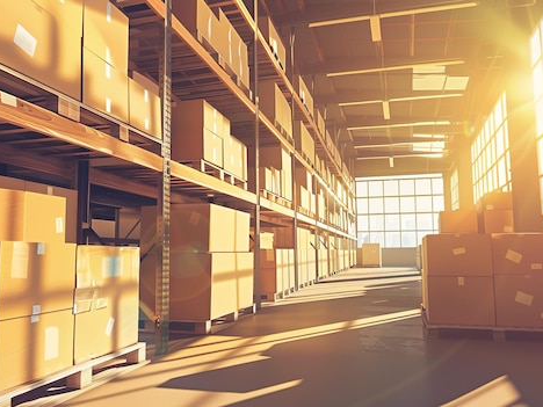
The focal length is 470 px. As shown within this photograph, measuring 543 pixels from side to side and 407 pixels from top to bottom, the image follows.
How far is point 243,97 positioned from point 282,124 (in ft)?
8.24

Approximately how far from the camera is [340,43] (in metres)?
12.3

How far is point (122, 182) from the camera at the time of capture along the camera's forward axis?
4.86 meters

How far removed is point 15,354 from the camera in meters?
2.53

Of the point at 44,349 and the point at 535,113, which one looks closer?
the point at 44,349

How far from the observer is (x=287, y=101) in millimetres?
9969

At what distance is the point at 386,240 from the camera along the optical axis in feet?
99.5

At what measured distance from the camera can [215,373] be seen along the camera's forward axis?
3.55 m

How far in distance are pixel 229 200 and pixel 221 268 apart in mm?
1796

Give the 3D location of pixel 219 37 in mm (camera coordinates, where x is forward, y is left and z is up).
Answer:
(5825, 650, 2078)

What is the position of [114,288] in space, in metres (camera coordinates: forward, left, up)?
(3.55, 1.21, -0.65)

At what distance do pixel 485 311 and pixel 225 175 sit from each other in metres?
3.38

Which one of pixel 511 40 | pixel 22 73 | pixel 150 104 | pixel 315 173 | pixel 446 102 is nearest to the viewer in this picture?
pixel 22 73

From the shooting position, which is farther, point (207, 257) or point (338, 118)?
point (338, 118)

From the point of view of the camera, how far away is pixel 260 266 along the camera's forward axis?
26.7 ft

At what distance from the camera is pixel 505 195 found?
956 centimetres

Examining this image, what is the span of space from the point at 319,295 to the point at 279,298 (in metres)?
1.24

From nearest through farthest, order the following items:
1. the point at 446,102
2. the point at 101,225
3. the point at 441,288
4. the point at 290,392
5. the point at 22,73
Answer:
the point at 22,73
the point at 290,392
the point at 441,288
the point at 101,225
the point at 446,102

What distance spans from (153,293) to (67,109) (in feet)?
9.52

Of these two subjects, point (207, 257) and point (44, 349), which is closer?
point (44, 349)

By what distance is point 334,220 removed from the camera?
58.0 feet

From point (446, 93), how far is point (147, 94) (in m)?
14.5

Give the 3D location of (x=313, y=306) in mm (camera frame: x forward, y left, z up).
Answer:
(7947, -710, -1746)
